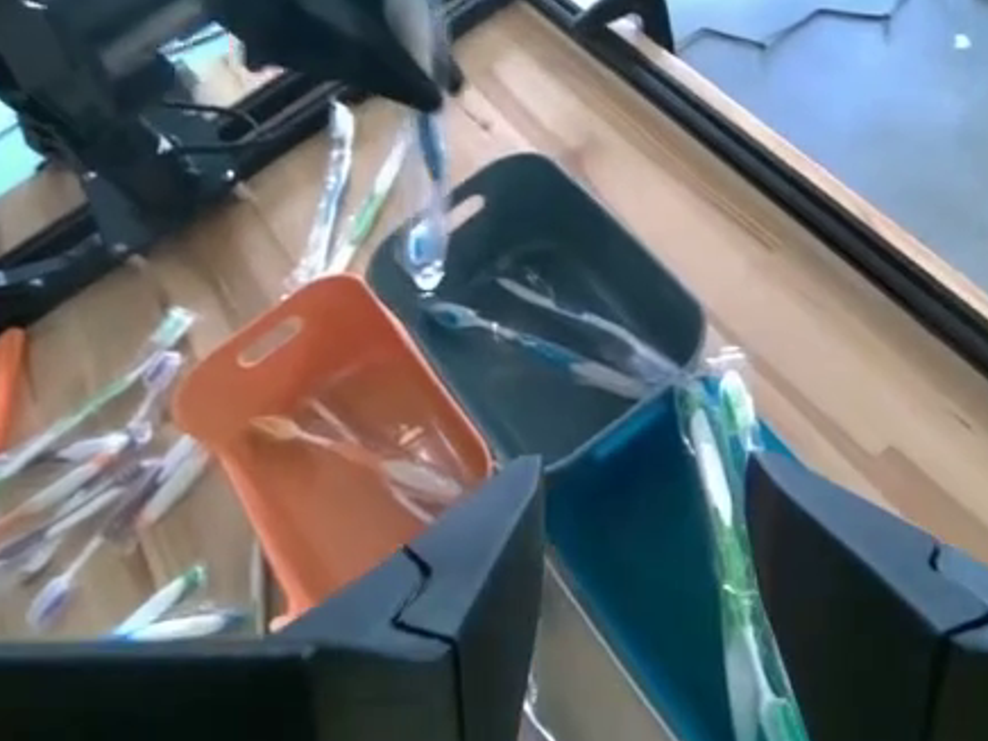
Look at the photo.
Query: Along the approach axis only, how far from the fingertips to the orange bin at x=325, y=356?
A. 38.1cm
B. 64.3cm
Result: A
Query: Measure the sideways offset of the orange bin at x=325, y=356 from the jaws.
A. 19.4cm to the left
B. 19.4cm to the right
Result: A
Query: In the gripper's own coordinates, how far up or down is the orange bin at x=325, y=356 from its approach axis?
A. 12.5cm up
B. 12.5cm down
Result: B
